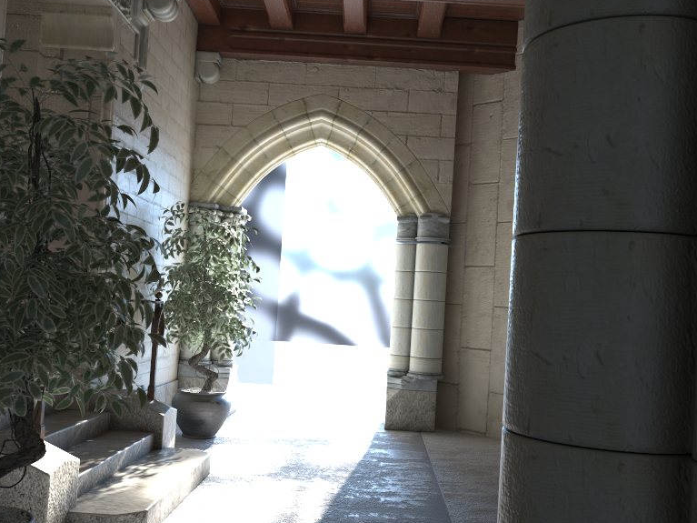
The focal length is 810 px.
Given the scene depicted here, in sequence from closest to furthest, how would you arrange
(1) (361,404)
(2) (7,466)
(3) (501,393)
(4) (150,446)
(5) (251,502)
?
1. (2) (7,466)
2. (5) (251,502)
3. (4) (150,446)
4. (3) (501,393)
5. (1) (361,404)

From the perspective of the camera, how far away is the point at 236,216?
264 inches

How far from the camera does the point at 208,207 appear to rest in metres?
6.57

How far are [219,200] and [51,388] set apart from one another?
15.0ft

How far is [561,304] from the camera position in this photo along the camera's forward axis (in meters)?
0.87

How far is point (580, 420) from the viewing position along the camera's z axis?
33.4 inches

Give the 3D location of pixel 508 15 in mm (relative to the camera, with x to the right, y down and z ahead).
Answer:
(1265, -1938, 6370)

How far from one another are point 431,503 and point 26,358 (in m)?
2.55

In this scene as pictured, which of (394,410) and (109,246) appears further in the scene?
(394,410)

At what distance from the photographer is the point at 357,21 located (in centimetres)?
622

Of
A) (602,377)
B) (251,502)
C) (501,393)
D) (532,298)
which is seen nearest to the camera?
(602,377)

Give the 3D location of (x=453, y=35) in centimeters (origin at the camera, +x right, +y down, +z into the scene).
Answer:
(84, -181, 648)

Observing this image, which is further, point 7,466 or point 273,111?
point 273,111

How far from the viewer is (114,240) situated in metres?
2.27

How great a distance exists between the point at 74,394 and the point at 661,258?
180 cm

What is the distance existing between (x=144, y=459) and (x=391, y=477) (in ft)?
4.52

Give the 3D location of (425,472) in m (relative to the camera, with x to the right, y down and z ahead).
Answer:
(0.46, 1.26, 4.79)

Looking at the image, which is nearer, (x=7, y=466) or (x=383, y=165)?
(x=7, y=466)

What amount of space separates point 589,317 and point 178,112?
5570mm

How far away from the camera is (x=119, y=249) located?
8.10 ft

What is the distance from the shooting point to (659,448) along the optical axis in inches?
32.5

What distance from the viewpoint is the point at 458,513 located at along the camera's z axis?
12.6ft

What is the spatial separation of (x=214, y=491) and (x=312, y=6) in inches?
159
